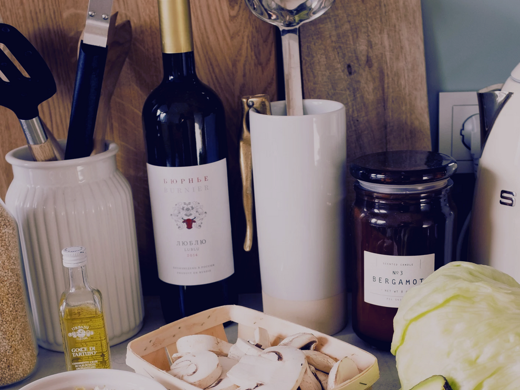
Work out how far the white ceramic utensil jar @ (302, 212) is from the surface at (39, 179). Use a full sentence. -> From the white ceramic utensil jar @ (302, 212) to the surface at (39, 179) it is 8.9 inches.
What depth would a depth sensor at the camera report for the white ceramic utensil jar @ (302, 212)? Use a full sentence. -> The camera sees the white ceramic utensil jar @ (302, 212) at a depth of 36.2 inches.
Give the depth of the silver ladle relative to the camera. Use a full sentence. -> From the viewpoint of this photo, the silver ladle is 35.9 inches away.
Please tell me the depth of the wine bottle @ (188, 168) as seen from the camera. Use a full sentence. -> The camera sees the wine bottle @ (188, 168) at a depth of 35.9 inches.
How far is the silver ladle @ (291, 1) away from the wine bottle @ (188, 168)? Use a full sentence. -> The vector from the silver ladle @ (291, 1) to the wine bottle @ (188, 168) has a length of 6.6 inches.
